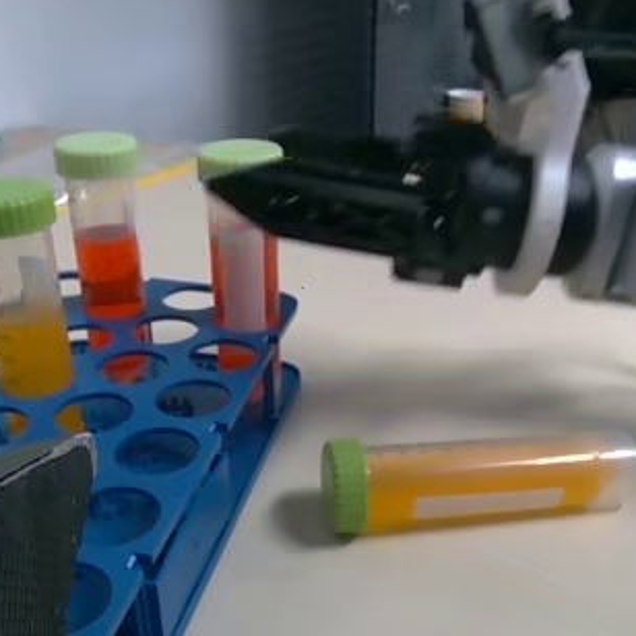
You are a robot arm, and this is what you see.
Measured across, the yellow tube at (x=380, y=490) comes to 2.9 cm.
